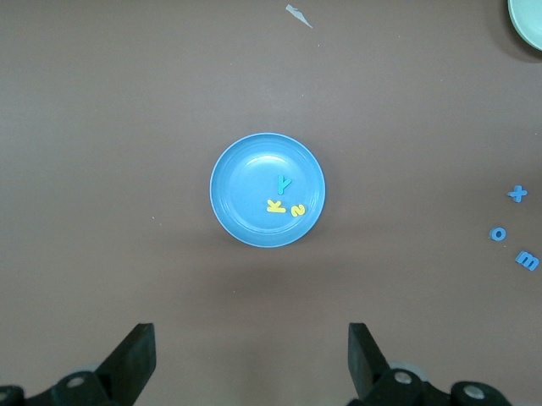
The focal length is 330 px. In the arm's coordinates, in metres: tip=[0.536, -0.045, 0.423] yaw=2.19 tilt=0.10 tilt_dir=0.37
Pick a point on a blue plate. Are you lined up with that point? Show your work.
Blue plate: pixel (268, 185)
Going straight down, the gripper lands at: (273, 198)
Offset right in the image ≈ -0.010 m
Offset up in the image ≈ 0.023 m
Image right, in the arm's axes = (cos(yaw), sin(yaw)) = (cos(2.19), sin(2.19)) = (-0.580, 0.814)
Image up, in the arm's axes = (-sin(yaw), cos(yaw)) = (-0.814, -0.580)
Move = offset right × image right + offset up × image up = -0.010 × (-0.580, 0.814) + 0.023 × (-0.814, -0.580) = (-0.013, -0.021) m
New position = tip + move = (0.536, -0.045) + (-0.013, -0.021) = (0.523, -0.066) m
Length of the move = √((-0.013)² + (-0.021)²) = 0.025 m
Lined up (within 0.02 m)? 0.025 ≥ 0.02, so no
